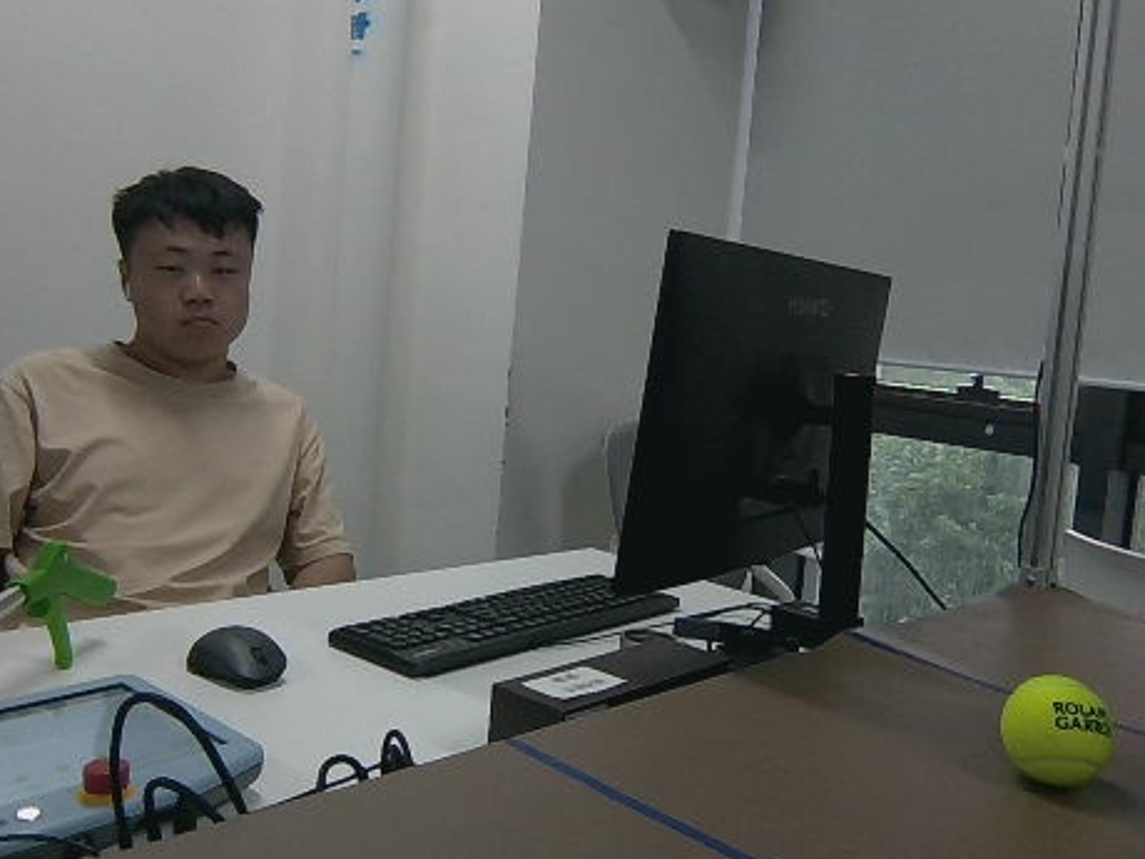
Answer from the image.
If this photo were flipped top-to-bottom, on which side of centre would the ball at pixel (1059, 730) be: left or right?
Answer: Right
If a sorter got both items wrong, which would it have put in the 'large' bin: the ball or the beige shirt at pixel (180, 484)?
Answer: The ball
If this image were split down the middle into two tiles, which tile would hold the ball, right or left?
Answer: Right
